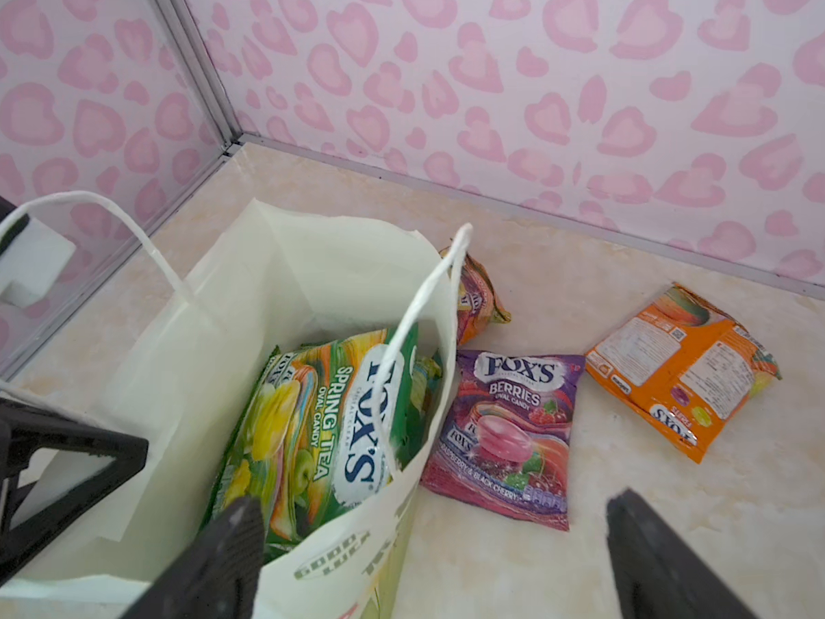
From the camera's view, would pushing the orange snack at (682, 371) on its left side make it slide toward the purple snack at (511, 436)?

No.

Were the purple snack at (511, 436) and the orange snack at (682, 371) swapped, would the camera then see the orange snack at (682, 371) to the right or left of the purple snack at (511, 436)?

Left.

